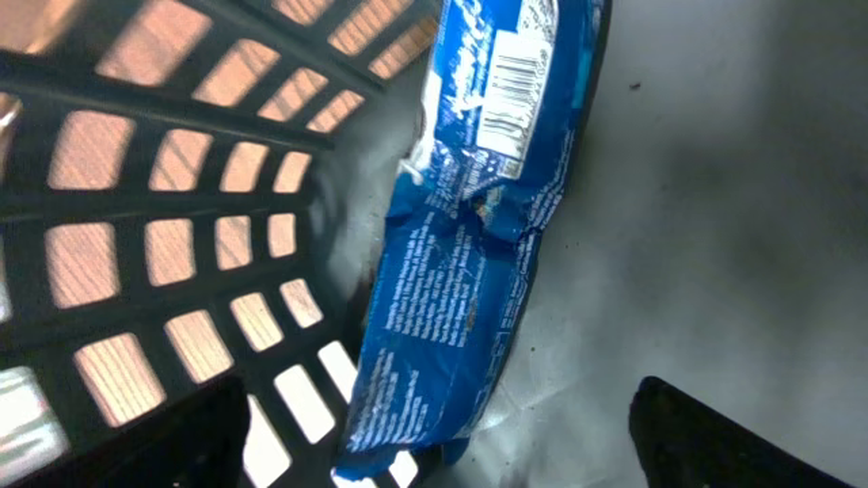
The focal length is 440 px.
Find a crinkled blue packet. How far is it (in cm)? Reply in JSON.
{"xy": [513, 52], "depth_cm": 12.7}
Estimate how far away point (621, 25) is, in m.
0.148
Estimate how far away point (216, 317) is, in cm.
13.9
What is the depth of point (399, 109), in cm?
16.9
